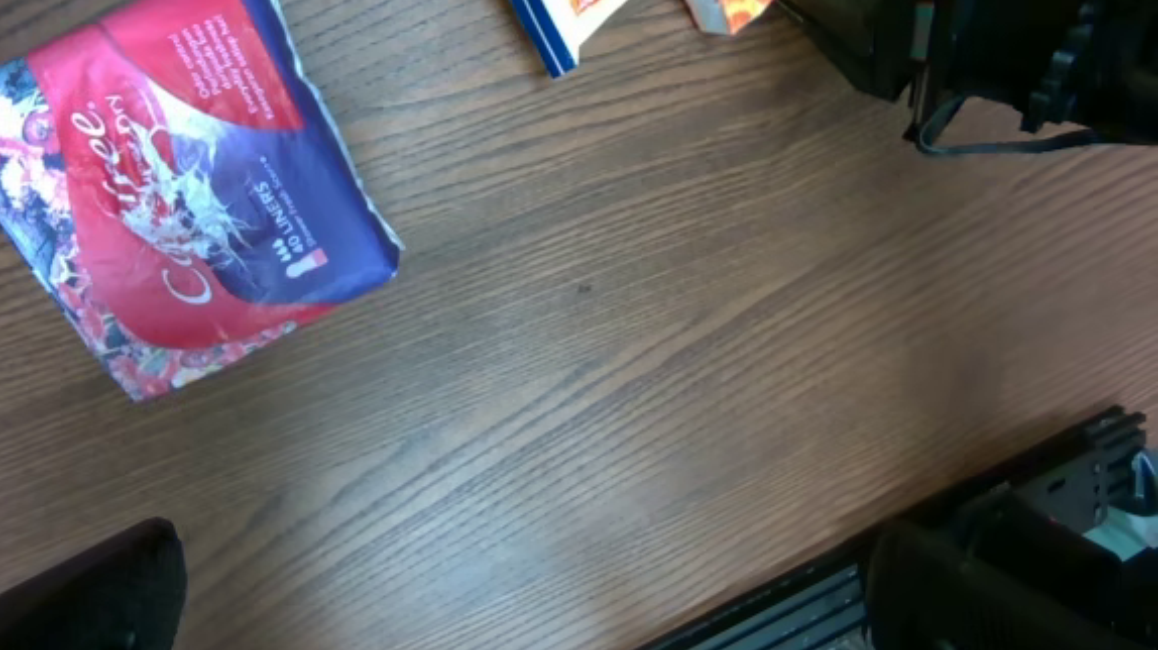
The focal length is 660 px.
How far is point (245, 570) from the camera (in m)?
0.344
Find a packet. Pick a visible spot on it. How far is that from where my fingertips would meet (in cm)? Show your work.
Where the fingertips would meet: at (507, 556), depth ≈ 9.5 cm
Packet: at (146, 150), depth ≈ 23.0 cm
Forward = object depth - fingertip depth = 23.0 - 9.5 = 13.5 cm
Right of the fingertips ≈ -12.9 cm
Down from the fingertips ≈ -9.5 cm
Distance = √(forward² + right² + down²) = √(13.5² + (-12.9)² + (-9.5)²) = 21.0 cm
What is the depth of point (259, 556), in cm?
34.4
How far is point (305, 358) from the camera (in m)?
0.323
